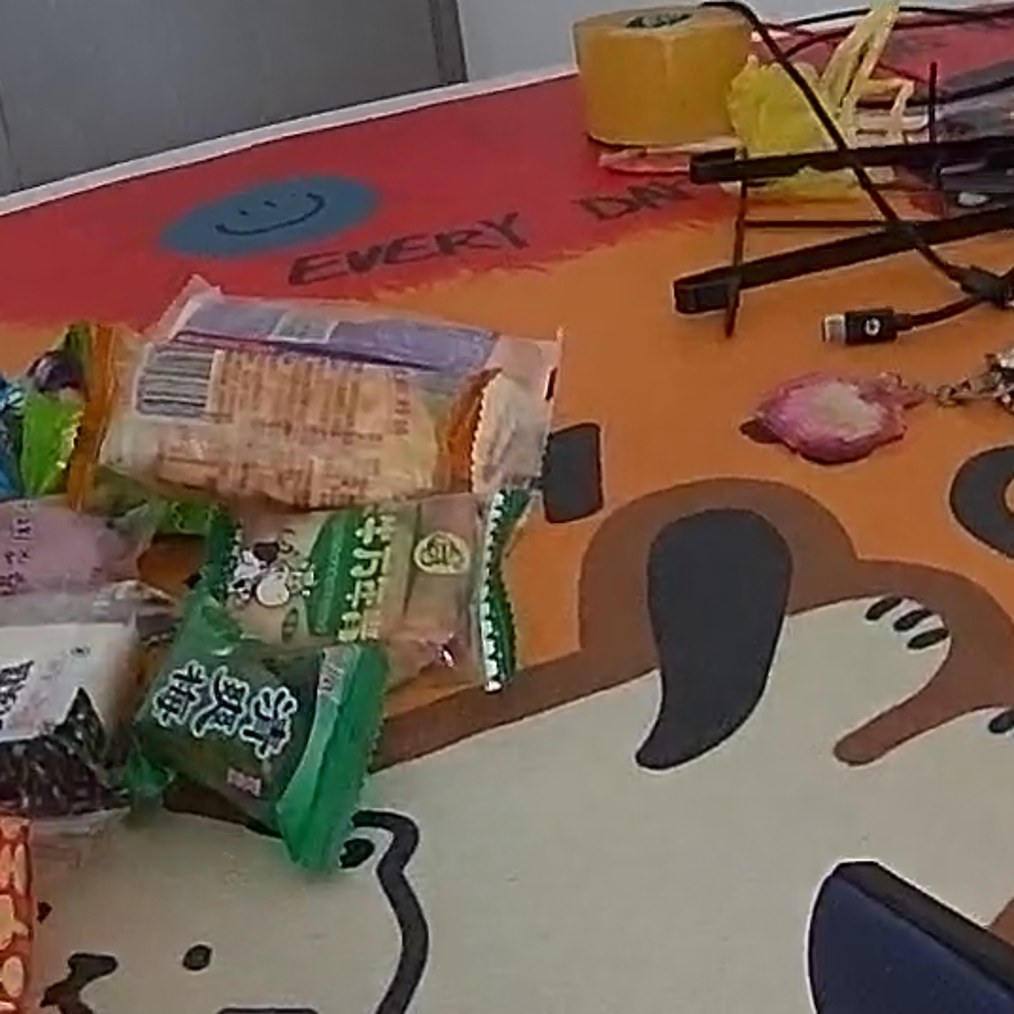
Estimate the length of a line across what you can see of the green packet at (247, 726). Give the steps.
Actual size ~ 4.6 cm
Opposite edges: (146, 693), (369, 767)
Size in the image = sqrt((369 - 146)**2 + (767 - 693)**2) = 235 px
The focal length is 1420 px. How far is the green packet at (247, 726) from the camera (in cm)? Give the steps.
Distance from the camera = focal length * actual size / size in the image = 1420 * 4.6 / 235 = 27.8 cm
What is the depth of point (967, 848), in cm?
24.1
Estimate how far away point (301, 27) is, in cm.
200.6
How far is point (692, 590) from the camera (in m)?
0.32
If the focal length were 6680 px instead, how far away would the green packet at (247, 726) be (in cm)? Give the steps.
Distance from the camera = focal length * actual size / size in the image = 6680 * 4.6 / 235 = 130.8 cm
